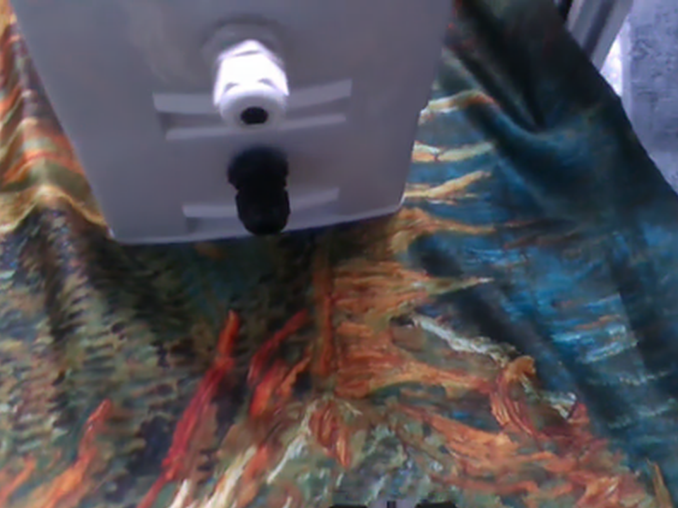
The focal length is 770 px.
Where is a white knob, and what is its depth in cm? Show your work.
Position in the image: (250, 84)
Edge pixels: (250, 40), (250, 127)
Size in the image = 127 - 40 = 87 px
Physical size ~ 3.2 cm
Distance = focal length * physical size / size in the image = 770 * 3.2 / 87 = 28.3 cm
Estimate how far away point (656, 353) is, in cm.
44.0
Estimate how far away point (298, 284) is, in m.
0.438
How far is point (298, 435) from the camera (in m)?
0.398
